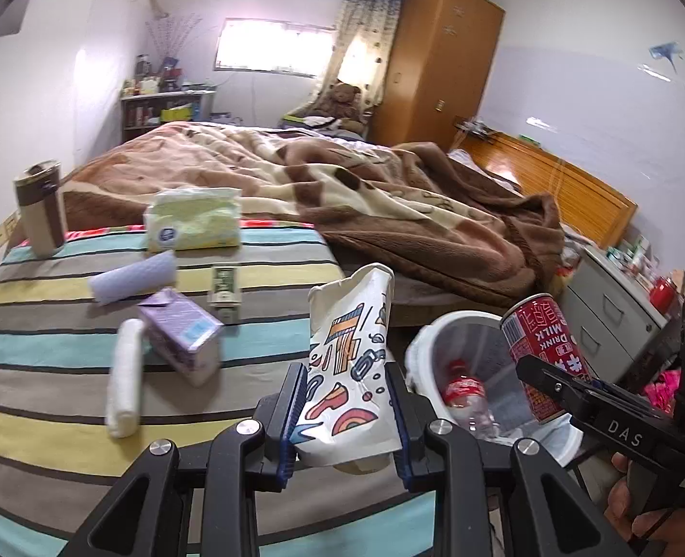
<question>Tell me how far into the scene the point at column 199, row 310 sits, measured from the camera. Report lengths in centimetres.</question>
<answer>about 21.4 cm</answer>
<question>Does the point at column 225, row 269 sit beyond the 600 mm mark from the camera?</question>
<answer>nope</answer>
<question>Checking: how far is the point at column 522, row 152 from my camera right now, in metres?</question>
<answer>about 1.372 m</answer>
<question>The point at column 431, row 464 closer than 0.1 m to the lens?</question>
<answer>yep</answer>
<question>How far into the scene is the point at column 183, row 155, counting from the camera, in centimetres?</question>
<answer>about 85.3 cm</answer>
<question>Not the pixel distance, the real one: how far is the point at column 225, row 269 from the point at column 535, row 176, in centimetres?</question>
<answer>about 162.8 cm</answer>
